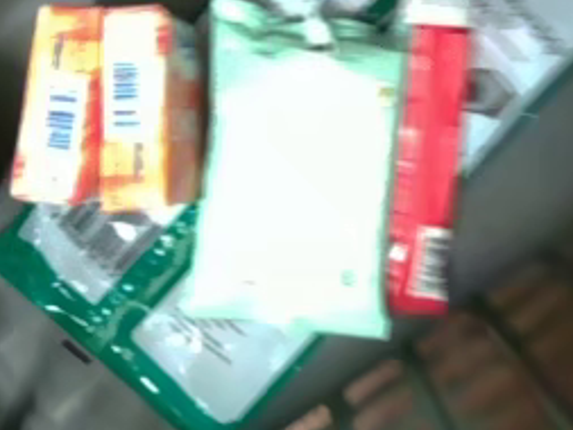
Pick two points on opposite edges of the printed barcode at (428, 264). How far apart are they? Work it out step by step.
True span: about 3.1 cm
Opposite edges: (427, 297), (430, 226)
Span in pixels = sqrt((430 - 427)^2 + (297 - 226)^2) = 71 px
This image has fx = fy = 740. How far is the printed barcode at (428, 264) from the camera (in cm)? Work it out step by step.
Depth = focal length * true span / span in pixels = 740 * 3.1 / 71 = 32.3 cm
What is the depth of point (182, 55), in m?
0.279
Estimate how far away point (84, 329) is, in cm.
32.0
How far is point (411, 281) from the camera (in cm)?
30.8
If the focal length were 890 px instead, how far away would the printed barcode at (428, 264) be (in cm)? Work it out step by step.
Depth = focal length * true span / span in pixels = 890 * 3.1 / 71 = 38.9 cm
